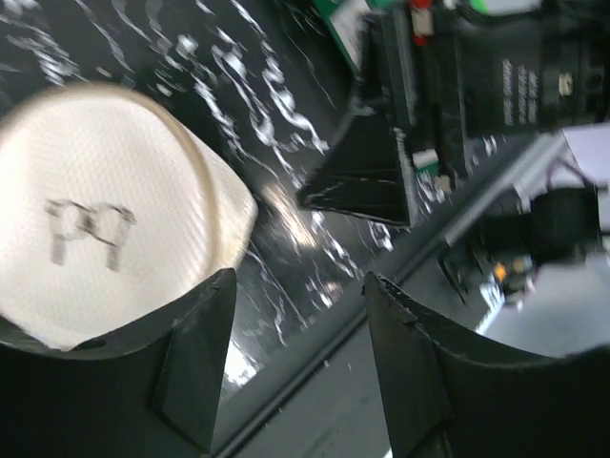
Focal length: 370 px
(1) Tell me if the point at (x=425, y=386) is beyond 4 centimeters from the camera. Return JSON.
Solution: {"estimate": true}
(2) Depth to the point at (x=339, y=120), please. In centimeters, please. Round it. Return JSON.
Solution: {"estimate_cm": 42}
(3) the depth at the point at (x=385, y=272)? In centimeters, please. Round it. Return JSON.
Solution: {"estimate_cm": 42}
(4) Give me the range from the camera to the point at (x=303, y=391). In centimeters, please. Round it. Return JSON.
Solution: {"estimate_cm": 35}
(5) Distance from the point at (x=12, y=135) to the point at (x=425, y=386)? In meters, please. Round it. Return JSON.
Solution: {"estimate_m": 0.25}
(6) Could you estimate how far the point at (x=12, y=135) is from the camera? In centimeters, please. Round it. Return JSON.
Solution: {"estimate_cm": 21}
